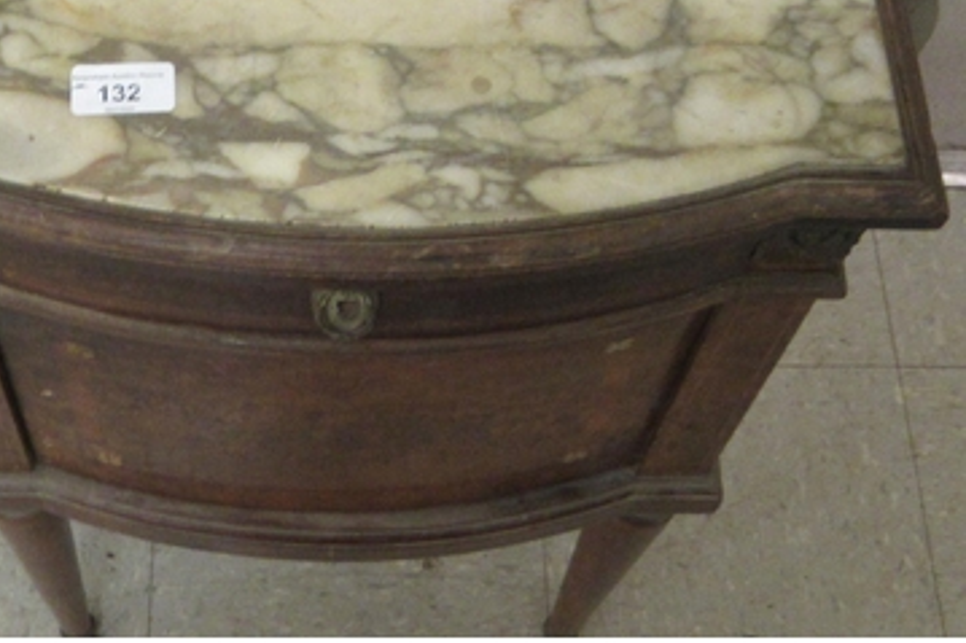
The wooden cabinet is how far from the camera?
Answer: 39.6 in.
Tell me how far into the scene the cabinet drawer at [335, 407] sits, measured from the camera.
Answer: 42.0 in.
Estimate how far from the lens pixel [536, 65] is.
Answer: 39.2 in.
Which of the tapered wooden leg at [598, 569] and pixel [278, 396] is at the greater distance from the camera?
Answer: The tapered wooden leg at [598, 569].
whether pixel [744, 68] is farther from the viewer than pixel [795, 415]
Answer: No.
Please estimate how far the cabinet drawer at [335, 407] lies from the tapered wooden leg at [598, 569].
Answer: 11.4 in.
